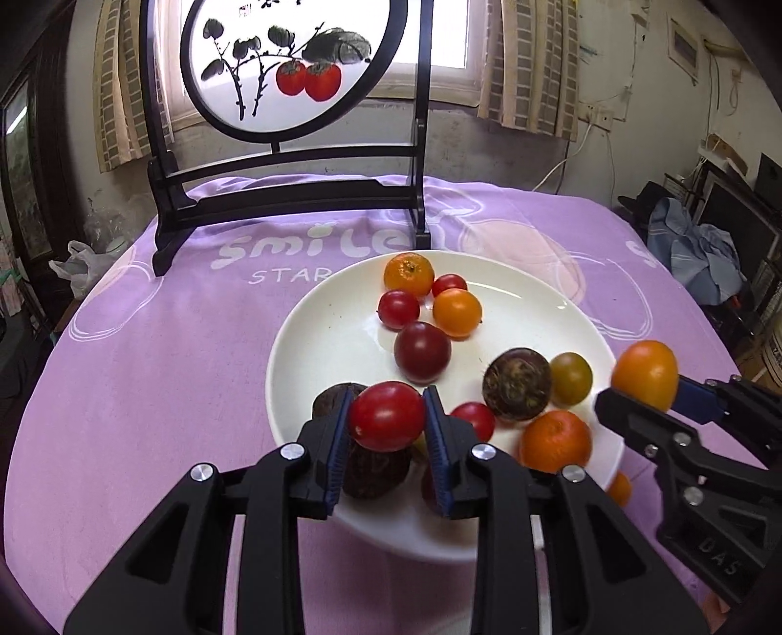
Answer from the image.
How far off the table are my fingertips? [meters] 0.063 meters.
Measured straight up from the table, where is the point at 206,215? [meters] 0.027 meters.
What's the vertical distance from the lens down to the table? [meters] 0.183 meters.
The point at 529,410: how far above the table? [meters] 0.041 meters.
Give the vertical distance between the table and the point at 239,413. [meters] 0.000 meters.
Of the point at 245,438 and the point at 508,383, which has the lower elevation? The point at 245,438.
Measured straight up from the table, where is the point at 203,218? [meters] 0.024 meters.
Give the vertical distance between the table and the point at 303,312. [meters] 0.024 meters.
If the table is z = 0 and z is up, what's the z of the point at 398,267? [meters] 0.031 meters.
